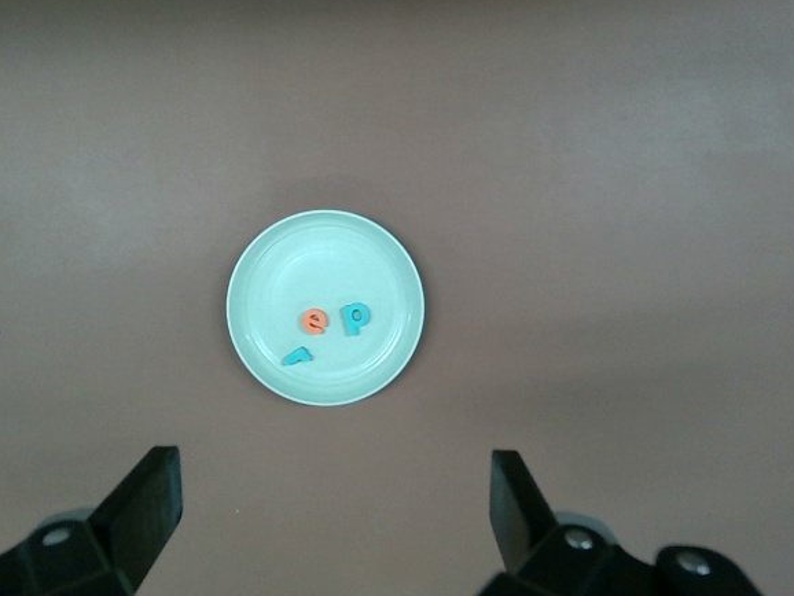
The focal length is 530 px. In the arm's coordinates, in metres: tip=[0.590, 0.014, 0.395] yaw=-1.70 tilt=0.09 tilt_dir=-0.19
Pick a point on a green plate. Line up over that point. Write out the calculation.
Green plate: pixel (324, 260)
Going straight down, the gripper lands at: (360, 317)
Offset right in the image: about -0.036 m
Offset up in the image: about 0.059 m
Image right, in the arm's axes = (cos(yaw), sin(yaw)) = (cos(-1.70), sin(-1.70)) = (-0.129, -0.992)
Image up, in the arm's axes = (-sin(yaw), cos(yaw)) = (0.992, -0.129)
Move = offset right * image right + offset up * image up = -0.036 * (-0.129, -0.992) + 0.059 * (0.992, -0.129) = (0.063, 0.028) m
Goal = tip + move = (0.590, 0.014) + (0.063, 0.028) = (0.653, 0.042) m
Length of the move = sqrt(0.063^2 + 0.028^2) = 0.069 m
Already lined up (within 0.02 m)? 0.069 >= 0.02, so no
